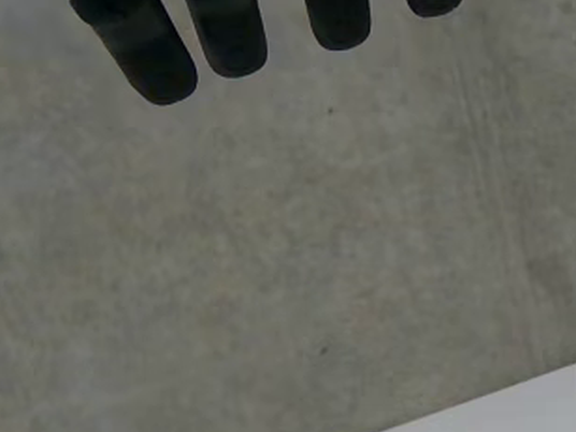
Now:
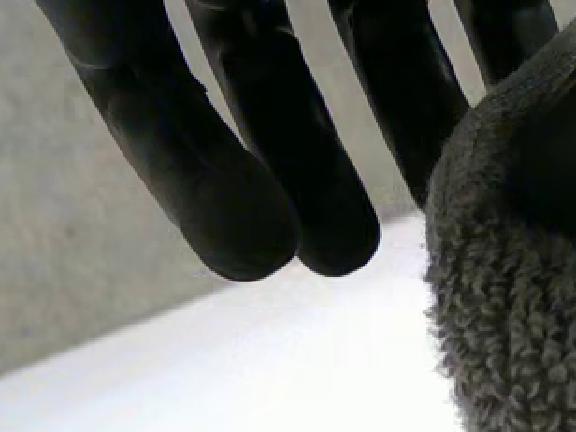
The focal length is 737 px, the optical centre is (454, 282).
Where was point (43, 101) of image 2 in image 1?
[315, 240]
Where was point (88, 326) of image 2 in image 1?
out of view
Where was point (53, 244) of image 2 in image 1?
[311, 362]
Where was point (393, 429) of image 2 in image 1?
out of view
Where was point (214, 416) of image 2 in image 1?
out of view
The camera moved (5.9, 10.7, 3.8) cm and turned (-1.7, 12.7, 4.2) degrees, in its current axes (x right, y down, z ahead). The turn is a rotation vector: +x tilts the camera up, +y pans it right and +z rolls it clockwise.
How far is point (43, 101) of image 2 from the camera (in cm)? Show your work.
Match in image 1: (315, 240)
Lens distortion: small
Corrected for the turn = (315, 240) rotated by (1.7, -12.7, -4.2) degrees = (131, 232)
Disparity in y = 232 − 101 = 131 px
Pixels from centre = 232 − 282 = -50 px
Depth = (focal length × move down − pixels from centre × move ahead) ÷ disparity = (737 × 10.7 − (-50) × 3.8) ÷ 131 = (7885.9 − (-190)) ÷ 131 = 8075.9 ÷ 131 = 61.6 cm
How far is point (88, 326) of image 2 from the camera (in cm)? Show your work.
Match in image 1: out of view, so can't triangulate
Depth by eye ≈ 66.1 cm
